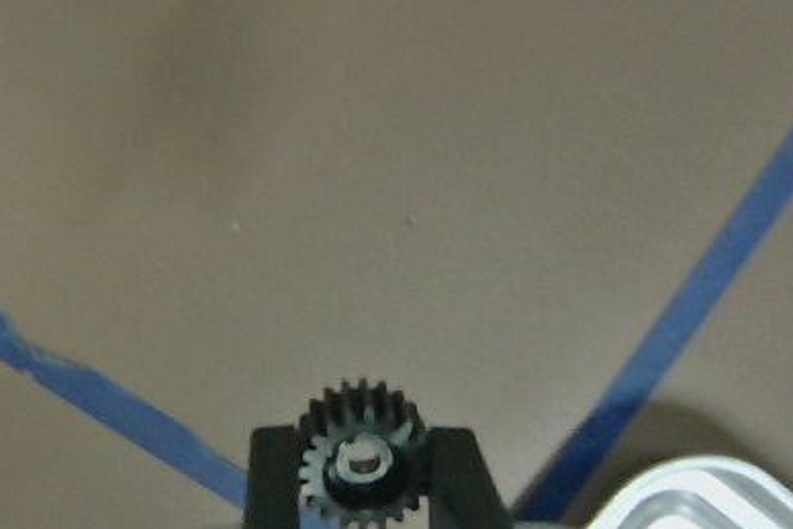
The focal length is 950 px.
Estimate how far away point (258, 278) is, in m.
0.219
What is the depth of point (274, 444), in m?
0.145
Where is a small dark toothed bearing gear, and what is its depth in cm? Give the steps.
Location: (362, 434)
Endpoints: (361, 380), (361, 527)
Span in the image = 527 - 380 = 147 px
Actual span ≈ 2.1 cm
Depth = focal length * actual span / span in the image = 950 * 2.1 / 147 = 13.6 cm
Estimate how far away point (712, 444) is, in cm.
23.3
